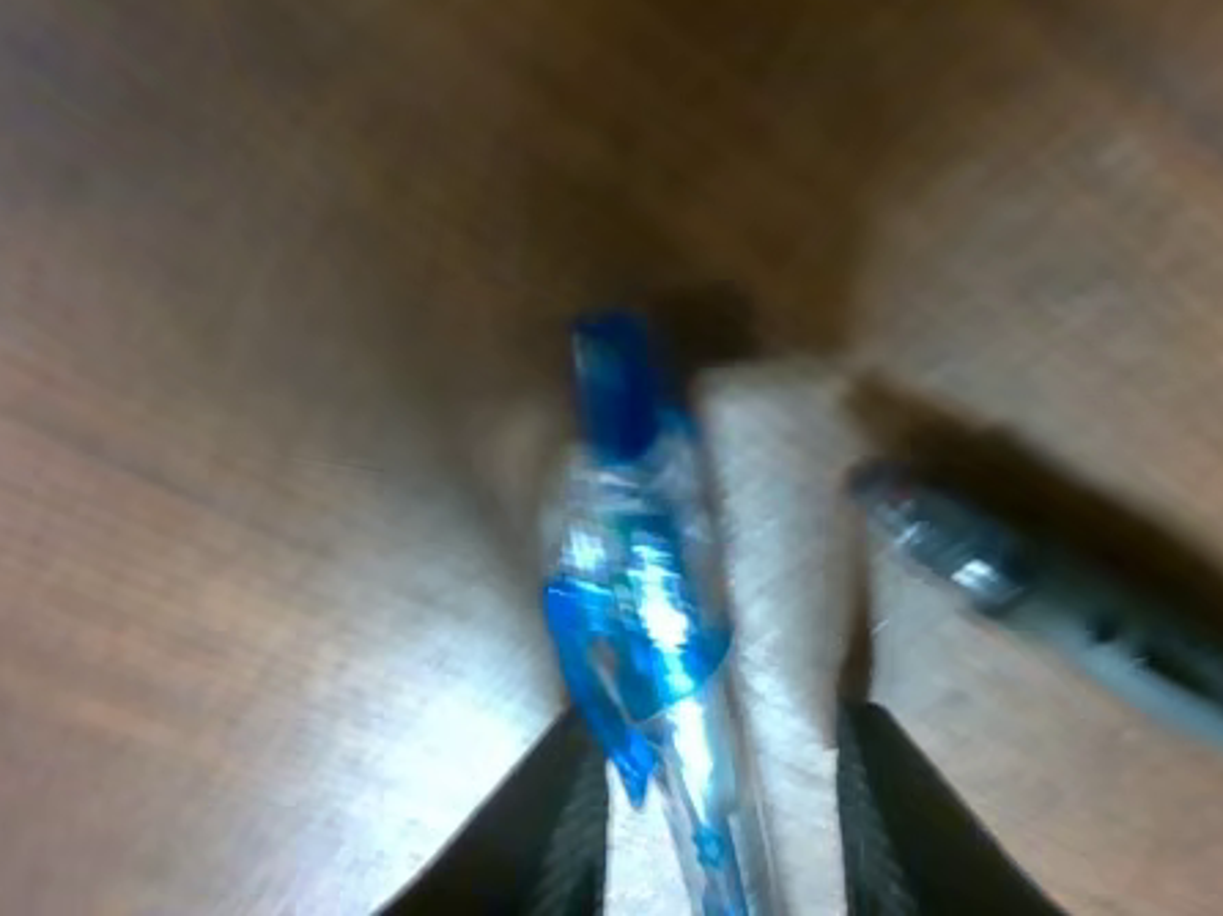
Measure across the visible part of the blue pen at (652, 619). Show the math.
Real size ≈ 1.7 cm
Edge pixels: (551, 636), (722, 608)
Size in pixels = √((722 - 551)² + (636 - 608)²) = 173 px
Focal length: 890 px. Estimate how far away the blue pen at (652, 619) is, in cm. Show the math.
Distance from the camera = focal length · real size / size in pixels = 890 · 1.7 / 173 = 8.7 cm
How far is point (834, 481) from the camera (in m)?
0.082
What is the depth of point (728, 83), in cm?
6.4
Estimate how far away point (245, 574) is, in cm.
8.2
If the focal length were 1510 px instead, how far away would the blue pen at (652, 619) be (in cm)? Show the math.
Distance from the camera = focal length · real size / size in pixels = 1510 · 1.7 / 173 = 14.8 cm
